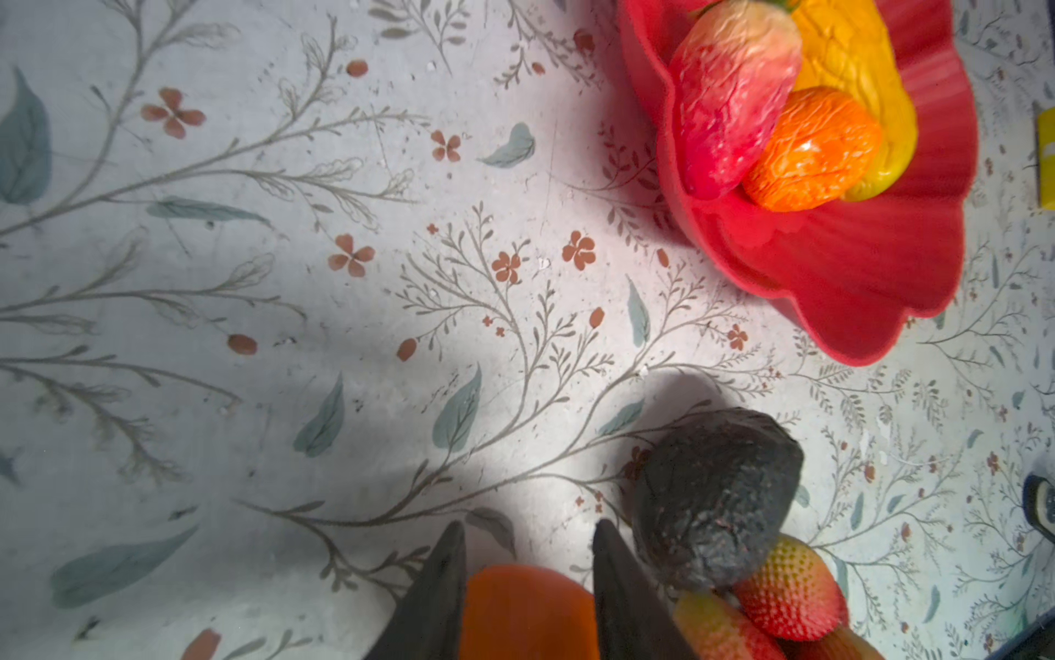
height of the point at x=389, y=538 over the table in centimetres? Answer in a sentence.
Measured up from the table, the point at x=389, y=538 is at 0.0 cm.

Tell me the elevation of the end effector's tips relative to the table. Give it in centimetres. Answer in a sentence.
The fingertips are 5.2 cm off the table.

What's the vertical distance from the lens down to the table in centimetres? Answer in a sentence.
The lens's height over the table is 14.2 cm.

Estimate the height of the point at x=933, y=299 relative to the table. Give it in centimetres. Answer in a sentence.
Measured up from the table, the point at x=933, y=299 is at 4.7 cm.

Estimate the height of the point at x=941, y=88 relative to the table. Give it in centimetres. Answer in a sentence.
Measured up from the table, the point at x=941, y=88 is at 4.4 cm.

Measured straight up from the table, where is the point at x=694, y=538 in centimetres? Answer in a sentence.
The point at x=694, y=538 is 4.2 cm above the table.

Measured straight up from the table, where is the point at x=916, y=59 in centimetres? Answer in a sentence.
Measured up from the table, the point at x=916, y=59 is at 3.9 cm.

